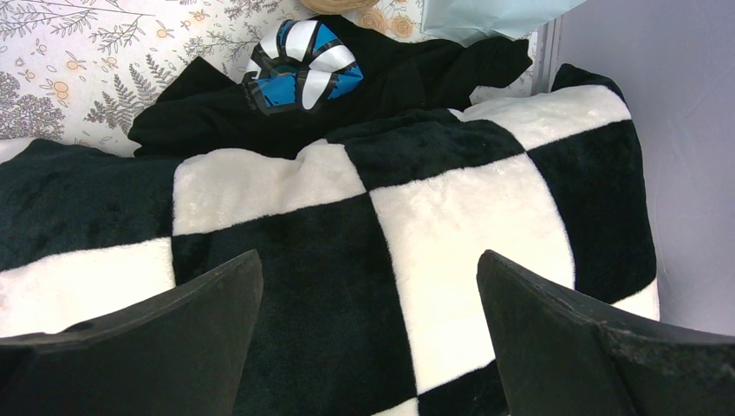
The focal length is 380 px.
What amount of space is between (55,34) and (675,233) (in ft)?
2.204

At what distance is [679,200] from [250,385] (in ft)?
1.537

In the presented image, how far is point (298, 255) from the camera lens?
261 mm

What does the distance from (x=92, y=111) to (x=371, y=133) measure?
0.279 meters

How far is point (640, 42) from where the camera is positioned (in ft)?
1.512

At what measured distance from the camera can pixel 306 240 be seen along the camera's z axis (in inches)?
10.37

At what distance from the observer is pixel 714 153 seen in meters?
0.382

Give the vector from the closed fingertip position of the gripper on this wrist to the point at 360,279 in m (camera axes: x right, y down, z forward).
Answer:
(-0.006, 0.029, 0.114)

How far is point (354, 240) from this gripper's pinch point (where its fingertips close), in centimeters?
12.0

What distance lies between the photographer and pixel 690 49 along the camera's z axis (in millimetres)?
409

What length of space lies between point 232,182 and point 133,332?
0.728 ft

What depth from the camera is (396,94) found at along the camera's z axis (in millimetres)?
400

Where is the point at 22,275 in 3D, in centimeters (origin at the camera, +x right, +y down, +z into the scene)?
(-23.4, 4.2, 24.9)

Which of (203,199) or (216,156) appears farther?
(216,156)

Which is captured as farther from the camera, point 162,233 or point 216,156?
point 216,156

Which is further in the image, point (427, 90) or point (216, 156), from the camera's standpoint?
point (427, 90)

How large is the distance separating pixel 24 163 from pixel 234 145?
16.5cm

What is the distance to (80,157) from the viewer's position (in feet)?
1.033

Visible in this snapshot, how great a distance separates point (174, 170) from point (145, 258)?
71mm

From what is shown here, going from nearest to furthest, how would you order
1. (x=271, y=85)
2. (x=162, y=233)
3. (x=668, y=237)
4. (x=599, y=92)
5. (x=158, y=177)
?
(x=162, y=233) < (x=158, y=177) < (x=271, y=85) < (x=599, y=92) < (x=668, y=237)

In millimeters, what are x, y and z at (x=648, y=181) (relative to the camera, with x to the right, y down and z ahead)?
(331, -37, 442)

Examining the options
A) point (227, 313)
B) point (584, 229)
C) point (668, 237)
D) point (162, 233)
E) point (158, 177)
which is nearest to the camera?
point (227, 313)

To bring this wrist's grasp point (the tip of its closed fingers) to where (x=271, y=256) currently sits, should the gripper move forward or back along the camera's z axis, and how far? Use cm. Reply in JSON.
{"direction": "forward", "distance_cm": 10.9}

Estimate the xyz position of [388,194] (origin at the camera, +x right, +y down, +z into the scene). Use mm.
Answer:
(13, -13, 284)

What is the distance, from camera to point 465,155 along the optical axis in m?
0.314

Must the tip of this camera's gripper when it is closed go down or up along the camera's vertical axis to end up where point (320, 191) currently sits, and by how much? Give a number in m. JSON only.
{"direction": "up", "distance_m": 0.034}

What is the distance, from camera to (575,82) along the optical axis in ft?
1.539
